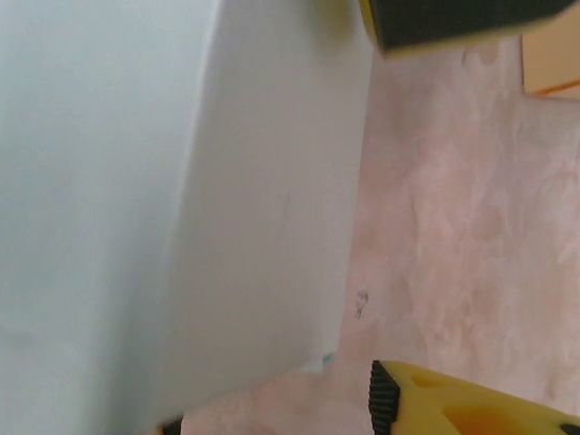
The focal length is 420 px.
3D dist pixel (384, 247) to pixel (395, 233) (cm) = 0.9
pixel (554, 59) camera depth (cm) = 22.6
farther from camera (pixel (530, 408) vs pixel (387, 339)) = pixel (387, 339)
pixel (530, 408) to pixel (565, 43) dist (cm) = 21.9
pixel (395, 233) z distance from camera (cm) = 20.9
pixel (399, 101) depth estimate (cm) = 21.0
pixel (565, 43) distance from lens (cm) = 22.0
